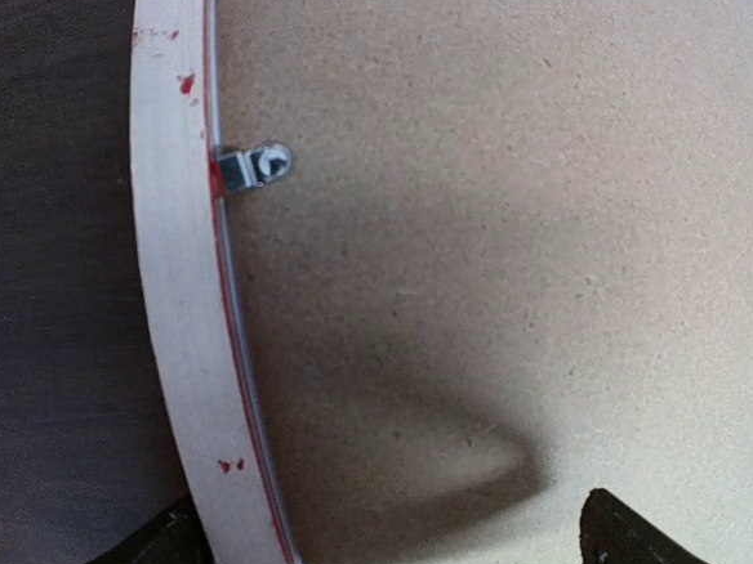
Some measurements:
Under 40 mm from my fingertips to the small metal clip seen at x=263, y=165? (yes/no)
No

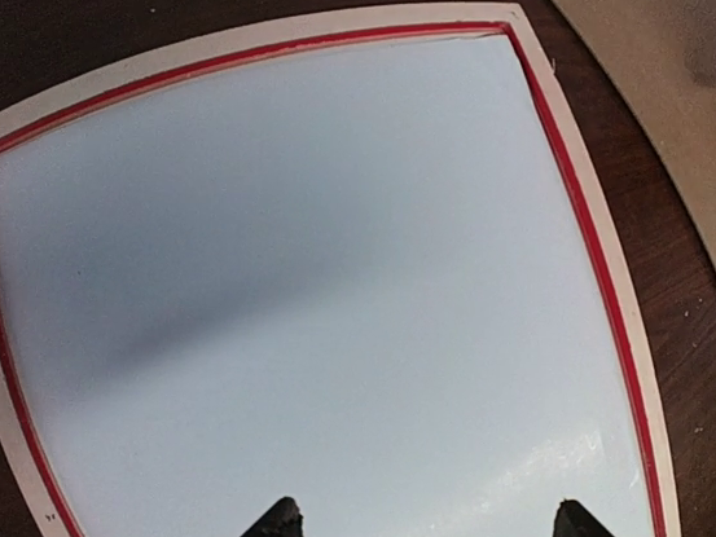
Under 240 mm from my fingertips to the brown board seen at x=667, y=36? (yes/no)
No

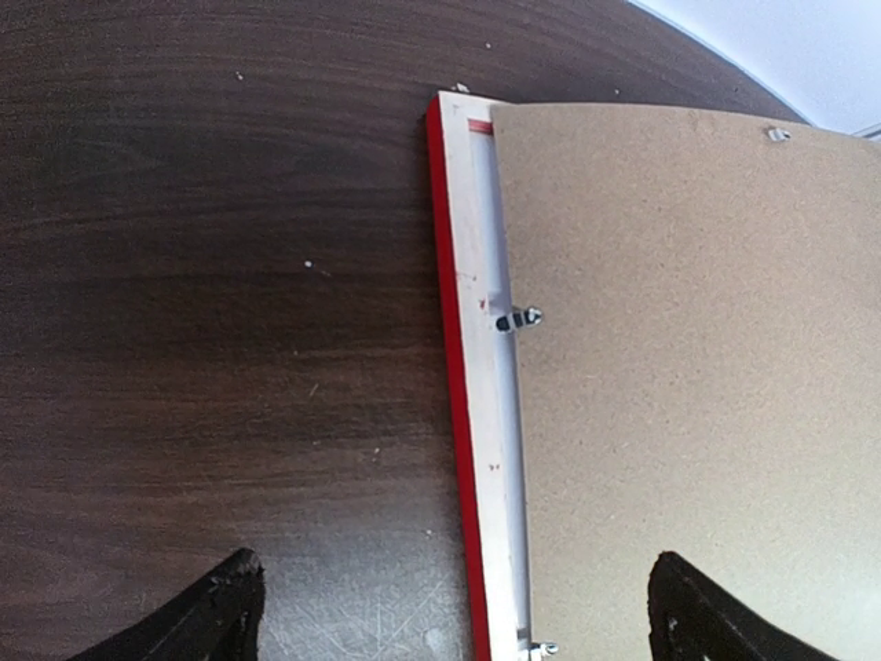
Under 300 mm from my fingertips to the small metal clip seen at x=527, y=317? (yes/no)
Yes

